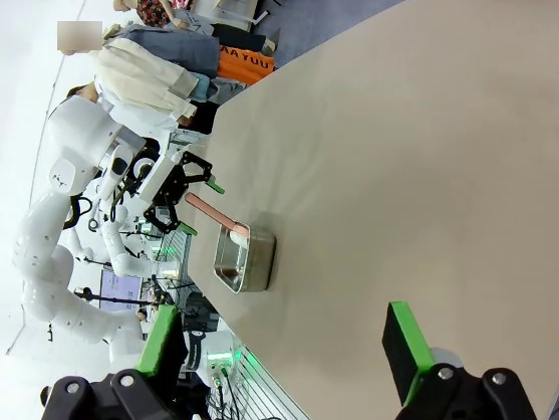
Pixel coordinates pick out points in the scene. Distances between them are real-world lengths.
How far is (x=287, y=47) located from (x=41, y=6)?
13.356 feet

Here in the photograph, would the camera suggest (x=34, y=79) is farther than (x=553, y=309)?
Yes

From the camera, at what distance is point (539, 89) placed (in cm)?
24.8

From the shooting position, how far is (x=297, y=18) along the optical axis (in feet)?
10.259

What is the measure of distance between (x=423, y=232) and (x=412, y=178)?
64 millimetres

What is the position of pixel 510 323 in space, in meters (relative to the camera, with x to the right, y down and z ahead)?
(0.189, 0.092, 0.246)

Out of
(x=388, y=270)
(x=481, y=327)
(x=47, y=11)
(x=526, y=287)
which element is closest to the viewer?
(x=526, y=287)

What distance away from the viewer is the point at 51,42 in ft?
13.718

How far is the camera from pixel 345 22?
2316 millimetres

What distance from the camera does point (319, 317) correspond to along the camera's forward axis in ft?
1.607

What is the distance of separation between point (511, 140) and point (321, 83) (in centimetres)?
38.8

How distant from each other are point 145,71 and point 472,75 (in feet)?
5.731

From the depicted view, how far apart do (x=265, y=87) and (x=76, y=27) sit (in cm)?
141.6

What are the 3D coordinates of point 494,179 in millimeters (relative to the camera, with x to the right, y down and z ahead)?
(192, -29, 286)

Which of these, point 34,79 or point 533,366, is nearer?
point 533,366

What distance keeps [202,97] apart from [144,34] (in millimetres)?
502

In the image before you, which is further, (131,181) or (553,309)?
(131,181)

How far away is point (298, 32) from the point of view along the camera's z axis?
3.019 meters

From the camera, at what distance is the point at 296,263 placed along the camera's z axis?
0.574 meters

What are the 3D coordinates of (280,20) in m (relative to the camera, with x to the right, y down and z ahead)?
(-0.001, -2.008, 3.506)

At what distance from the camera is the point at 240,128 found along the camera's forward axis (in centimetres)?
96.1

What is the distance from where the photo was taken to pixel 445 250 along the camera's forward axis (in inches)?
12.78

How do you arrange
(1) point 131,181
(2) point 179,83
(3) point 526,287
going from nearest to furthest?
(3) point 526,287, (1) point 131,181, (2) point 179,83
